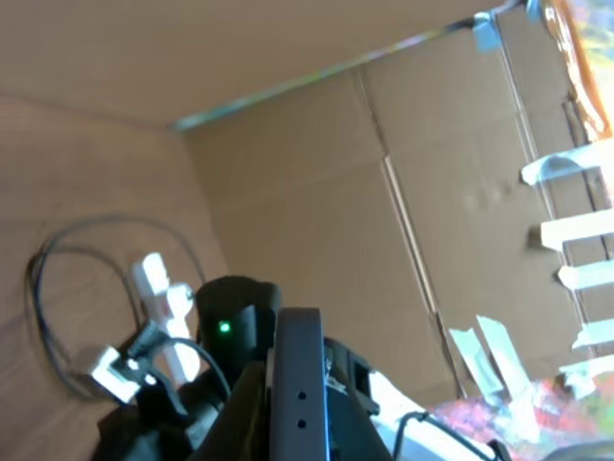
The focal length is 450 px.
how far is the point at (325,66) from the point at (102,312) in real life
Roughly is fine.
roughly 0.66 m

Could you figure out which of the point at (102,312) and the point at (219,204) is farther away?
the point at (219,204)

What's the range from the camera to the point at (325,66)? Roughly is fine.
roughly 0.96 m

